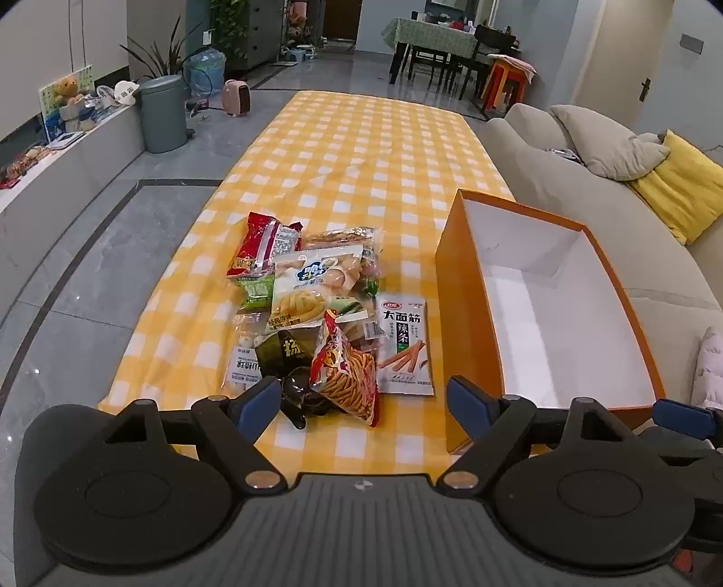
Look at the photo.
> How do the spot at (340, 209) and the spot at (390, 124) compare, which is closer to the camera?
The spot at (340, 209) is nearer the lens.
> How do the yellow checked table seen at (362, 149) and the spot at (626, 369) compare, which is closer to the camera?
The spot at (626, 369) is nearer the lens.
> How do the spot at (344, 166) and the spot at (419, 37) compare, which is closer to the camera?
The spot at (344, 166) is nearer the lens.
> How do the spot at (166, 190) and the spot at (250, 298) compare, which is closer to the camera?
The spot at (250, 298) is nearer the lens.
